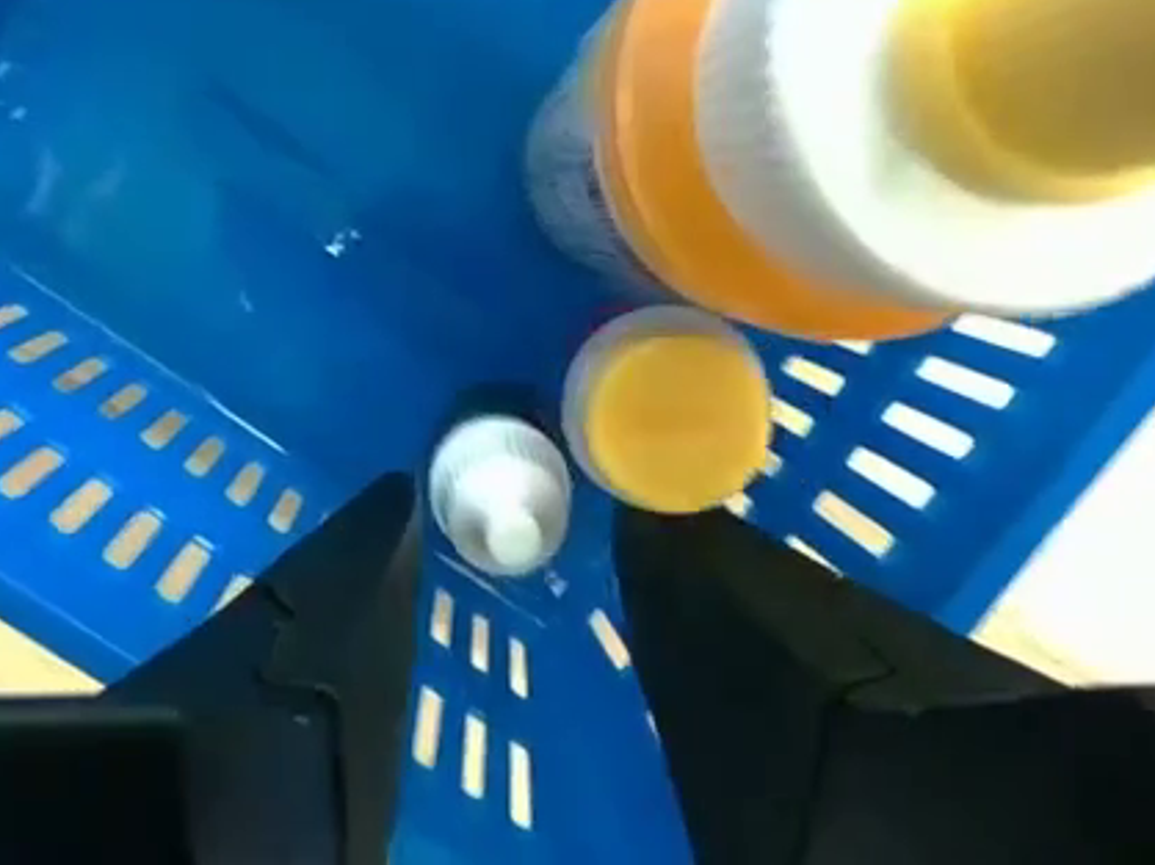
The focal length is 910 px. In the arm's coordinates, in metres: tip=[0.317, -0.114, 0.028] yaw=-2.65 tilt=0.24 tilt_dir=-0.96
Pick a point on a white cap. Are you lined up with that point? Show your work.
White cap: pixel (501, 482)
Spot straight below the gripper: (536, 516)
Offset right in the image ≈ -0.004 m
Offset up in the image ≈ 0.007 m
Image right, in the arm's axes = (cos(yaw), sin(yaw)) = (cos(-2.65), sin(-2.65)) = (-0.882, -0.472)
Image up, in the arm's axes = (-sin(yaw), cos(yaw)) = (0.472, -0.882)
Move = offset right × image right + offset up × image up = -0.004 × (-0.882, -0.472) + 0.007 × (0.472, -0.882) = (0.007, -0.004) m
New position = tip + move = (0.317, -0.114) + (0.007, -0.004) = (0.324, -0.118) m
Length of the move = √(0.007² + (-0.004)²) = 0.008 m
Lined up (within 0.02 m)? 0.008 < 0.02, so yes
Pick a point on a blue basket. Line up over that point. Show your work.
Blue basket: pixel (59, 161)
Spot straight below the gripper: (536, 516)
Offset right in the image ≈ -0.071 m
Offset up in the image ≈ 0.045 m
Image right, in the arm's axes = (cos(yaw), sin(yaw)) = (cos(-2.65), sin(-2.65)) = (-0.882, -0.472)
Image up, in the arm's axes = (-sin(yaw), cos(yaw)) = (0.472, -0.882)
Move = offset right × image right + offset up × image up = -0.071 × (-0.882, -0.472) + 0.045 × (0.472, -0.882) = (0.084, -0.006) m
New position = tip + move = (0.317, -0.114) + (0.084, -0.006) = (0.401, -0.120) m
Length of the move = √(0.084² + (-0.006)²) = 0.084 m
Lined up before moving (within 0.02 m)? 0.084 ≥ 0.02, so no
